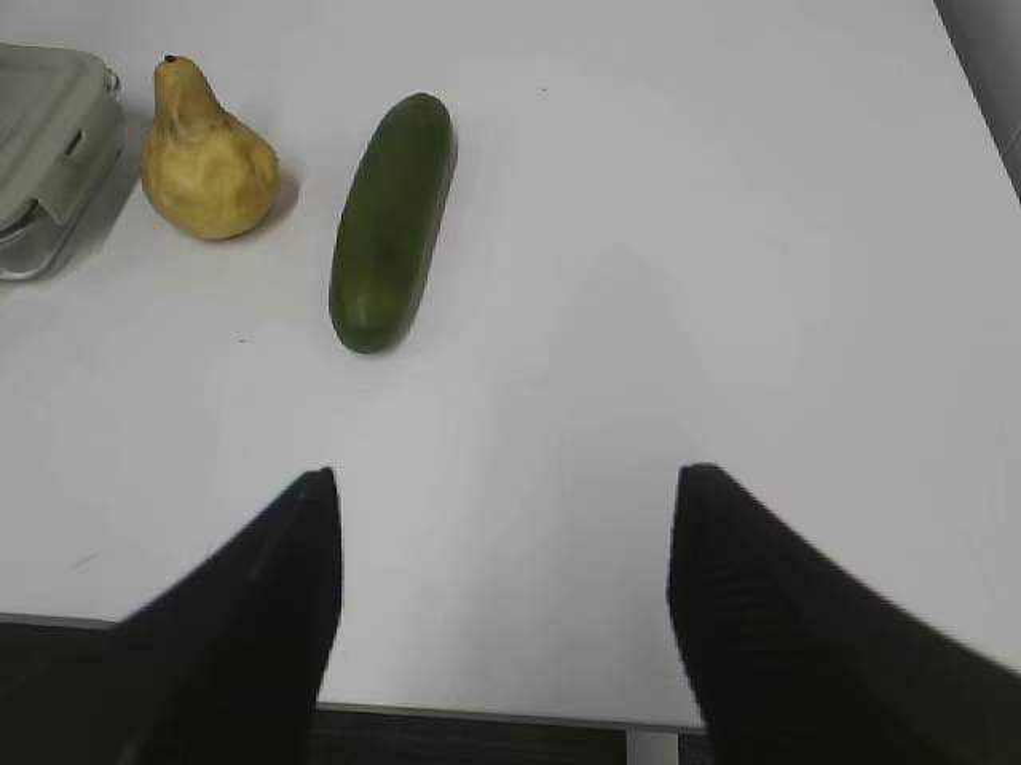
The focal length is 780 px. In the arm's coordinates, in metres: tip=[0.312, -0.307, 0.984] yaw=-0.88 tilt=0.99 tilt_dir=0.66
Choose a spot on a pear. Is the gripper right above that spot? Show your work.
Pear: at (211, 171)
Going straight down, the gripper lands at: (477, 724)
Error right in the image ≈ -0.137 m
Error up in the image ≈ 0.255 m
Image right, in the arm's axes = (cos(yaw), sin(yaw)) = (cos(-0.88), sin(-0.88)) = (0.637, -0.771)
Image up, in the arm's axes = (-sin(yaw), cos(yaw)) = (0.771, 0.637)
Move = error right × image right + error up × image up = -0.137 × (0.637, -0.771) + 0.255 × (0.771, 0.637) = (0.109, 0.268) m
Goal = tip + move = (0.312, -0.307) + (0.109, 0.268) = (0.421, -0.039) m
Distance to move = √(0.109² + 0.268²) = 0.289 m
Lined up (within 0.02 m)? 0.289 ≥ 0.02, so no
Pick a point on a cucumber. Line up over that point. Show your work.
Cucumber: at (388, 230)
Going straight down, the gripper lands at: (477, 724)
Error right in the image ≈ -0.048 m
Error up in the image ≈ 0.231 m
Image right, in the arm's axes = (cos(yaw), sin(yaw)) = (cos(-0.88), sin(-0.88)) = (0.637, -0.771)
Image up, in the arm's axes = (-sin(yaw), cos(yaw)) = (0.771, 0.637)
Move = error right × image right + error up × image up = -0.048 × (0.637, -0.771) + 0.231 × (0.771, 0.637) = (0.148, 0.184) m
Goal = tip + move = (0.312, -0.307) + (0.148, 0.184) = (0.460, -0.123) m
Distance to move = √(0.148² + 0.184²) = 0.236 m
Lined up already (within 0.02 m)? 0.236 ≥ 0.02, so no
